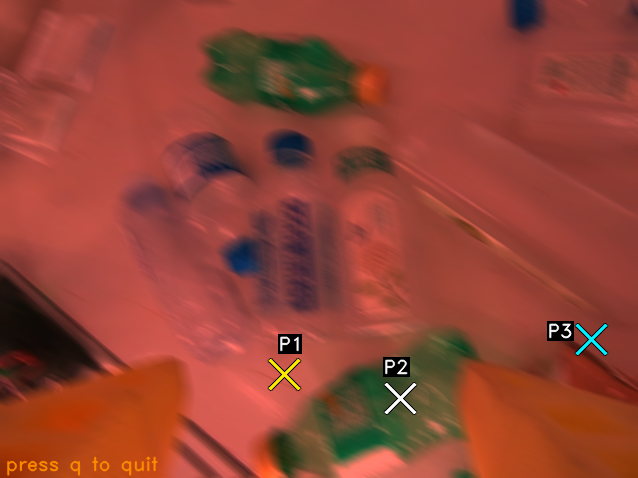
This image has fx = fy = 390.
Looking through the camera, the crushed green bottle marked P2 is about twenty-two centimetres away.
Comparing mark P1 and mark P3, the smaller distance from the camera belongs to mark P3.
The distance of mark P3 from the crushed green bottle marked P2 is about thirteen centimetres.
